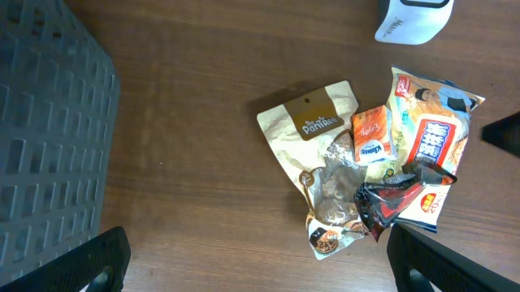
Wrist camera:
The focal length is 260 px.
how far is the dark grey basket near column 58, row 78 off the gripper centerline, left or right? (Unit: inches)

left: 7.6

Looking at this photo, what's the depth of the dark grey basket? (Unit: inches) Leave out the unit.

9.9

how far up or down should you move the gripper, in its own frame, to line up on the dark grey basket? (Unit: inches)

up: 0.8

